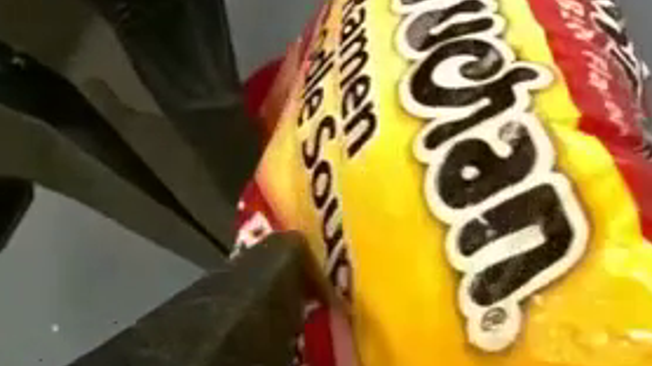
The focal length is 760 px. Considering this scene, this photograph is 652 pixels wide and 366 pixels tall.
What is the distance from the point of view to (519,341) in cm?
8.1

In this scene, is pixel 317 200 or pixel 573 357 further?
pixel 317 200

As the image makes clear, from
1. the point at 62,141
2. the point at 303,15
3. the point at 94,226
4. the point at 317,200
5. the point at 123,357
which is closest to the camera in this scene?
the point at 123,357

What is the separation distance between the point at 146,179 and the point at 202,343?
0.343 ft

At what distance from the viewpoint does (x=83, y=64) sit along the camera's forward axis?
166 millimetres

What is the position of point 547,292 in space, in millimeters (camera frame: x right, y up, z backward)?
(24, -12, -82)

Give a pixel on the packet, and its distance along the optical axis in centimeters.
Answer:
(489,263), 8.8 centimeters

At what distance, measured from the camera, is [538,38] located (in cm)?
10.7

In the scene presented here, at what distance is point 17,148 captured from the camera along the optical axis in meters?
0.177

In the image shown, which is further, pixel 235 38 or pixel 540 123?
pixel 235 38

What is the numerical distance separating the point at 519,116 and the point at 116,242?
0.549 feet

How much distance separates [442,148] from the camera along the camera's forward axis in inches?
4.01

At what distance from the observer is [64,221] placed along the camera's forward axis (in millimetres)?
266

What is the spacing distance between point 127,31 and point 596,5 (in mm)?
97

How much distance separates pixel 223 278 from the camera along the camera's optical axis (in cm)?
9.0

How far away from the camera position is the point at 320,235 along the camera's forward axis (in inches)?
4.40

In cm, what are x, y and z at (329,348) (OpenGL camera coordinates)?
(0.1, -2.3, -10.7)

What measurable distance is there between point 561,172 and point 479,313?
0.063ft
